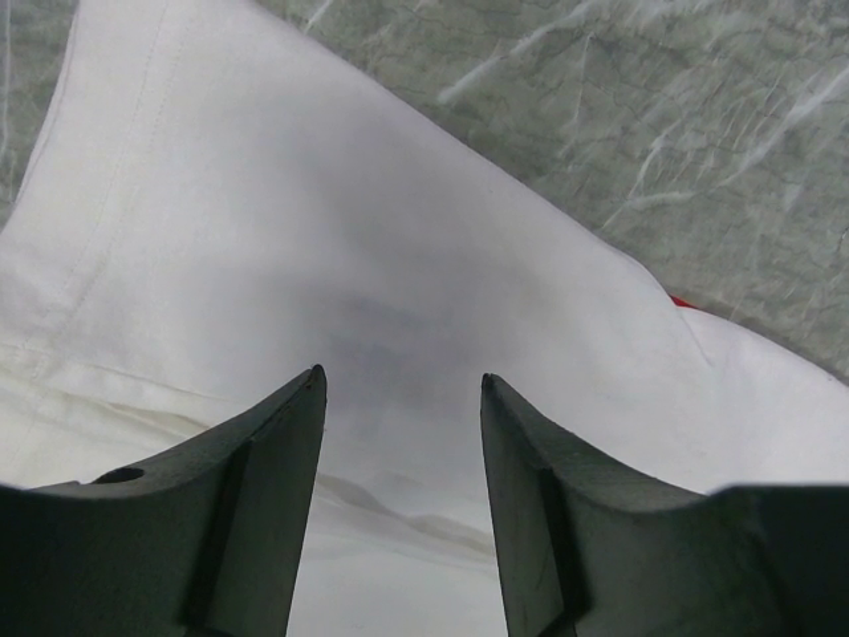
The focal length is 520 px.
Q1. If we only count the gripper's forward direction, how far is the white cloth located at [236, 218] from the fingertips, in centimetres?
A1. ~5.1 cm

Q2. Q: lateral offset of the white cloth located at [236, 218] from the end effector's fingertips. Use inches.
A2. Left 2.2 in

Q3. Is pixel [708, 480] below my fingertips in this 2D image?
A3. Yes

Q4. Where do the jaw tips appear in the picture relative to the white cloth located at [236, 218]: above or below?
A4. Below

